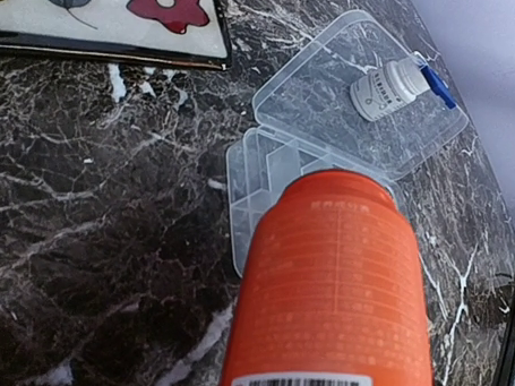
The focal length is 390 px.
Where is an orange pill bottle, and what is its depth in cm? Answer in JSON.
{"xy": [325, 385], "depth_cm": 6.4}
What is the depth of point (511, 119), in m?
0.708
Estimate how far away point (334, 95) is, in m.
0.178
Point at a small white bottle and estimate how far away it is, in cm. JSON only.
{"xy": [393, 85], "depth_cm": 17.4}
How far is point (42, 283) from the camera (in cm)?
8.9
